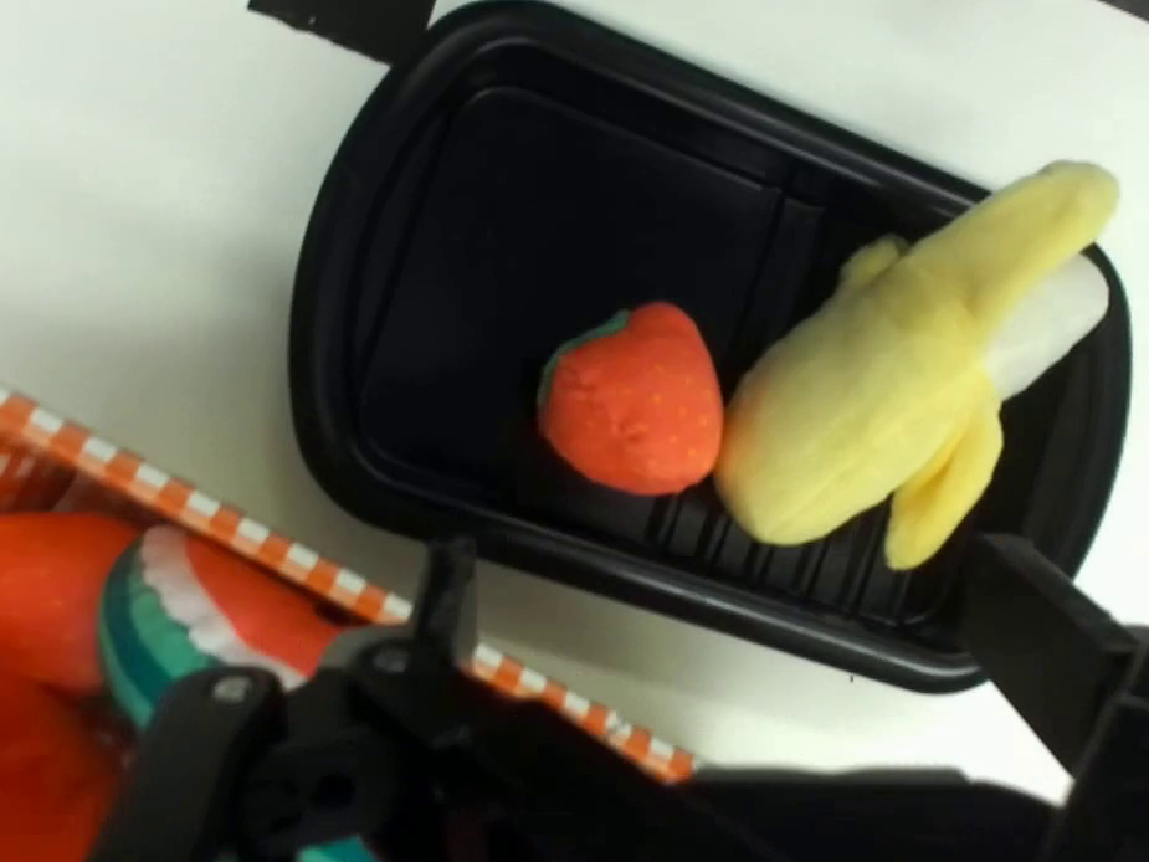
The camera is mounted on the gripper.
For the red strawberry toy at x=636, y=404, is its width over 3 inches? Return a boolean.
false
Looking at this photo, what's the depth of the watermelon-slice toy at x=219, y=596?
7.4 inches
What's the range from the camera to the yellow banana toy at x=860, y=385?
9.4 inches
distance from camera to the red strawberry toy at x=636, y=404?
9.4 inches
